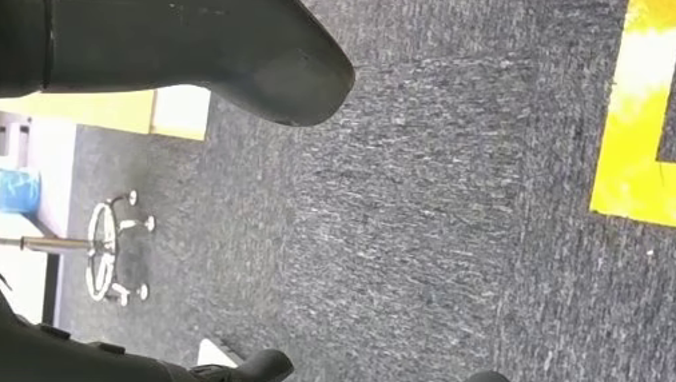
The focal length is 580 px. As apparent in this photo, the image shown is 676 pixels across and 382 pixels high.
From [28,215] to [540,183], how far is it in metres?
2.162

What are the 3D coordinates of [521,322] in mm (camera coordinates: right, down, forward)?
(190, 136, 580)

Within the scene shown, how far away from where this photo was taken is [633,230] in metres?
0.502

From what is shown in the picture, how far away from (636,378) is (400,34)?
500 mm

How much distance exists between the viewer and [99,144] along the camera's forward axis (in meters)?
1.788

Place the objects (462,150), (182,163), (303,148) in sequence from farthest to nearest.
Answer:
(182,163), (303,148), (462,150)

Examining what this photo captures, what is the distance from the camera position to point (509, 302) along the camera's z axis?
59.5cm

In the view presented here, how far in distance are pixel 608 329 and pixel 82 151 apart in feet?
5.925

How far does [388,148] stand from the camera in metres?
0.767

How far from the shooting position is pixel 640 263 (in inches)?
19.46

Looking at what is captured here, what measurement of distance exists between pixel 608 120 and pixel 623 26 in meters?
0.086

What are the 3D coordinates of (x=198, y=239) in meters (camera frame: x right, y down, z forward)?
(-0.288, 0.103, 1.194)

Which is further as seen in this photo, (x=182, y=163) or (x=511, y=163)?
(x=182, y=163)

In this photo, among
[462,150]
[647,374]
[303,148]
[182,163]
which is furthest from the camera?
[182,163]

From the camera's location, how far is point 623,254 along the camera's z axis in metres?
0.508

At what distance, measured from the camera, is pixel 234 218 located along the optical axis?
1077 millimetres

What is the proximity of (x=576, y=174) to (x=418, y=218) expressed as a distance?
0.210 metres

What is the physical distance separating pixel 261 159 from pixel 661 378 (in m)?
0.718

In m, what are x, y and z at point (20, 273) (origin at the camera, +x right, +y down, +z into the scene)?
(-1.055, 0.275, 1.905)

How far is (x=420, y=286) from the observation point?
2.282 ft

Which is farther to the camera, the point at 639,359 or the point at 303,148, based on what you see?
the point at 303,148

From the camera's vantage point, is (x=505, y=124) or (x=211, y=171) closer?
(x=505, y=124)

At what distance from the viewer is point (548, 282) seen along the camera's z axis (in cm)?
56.1
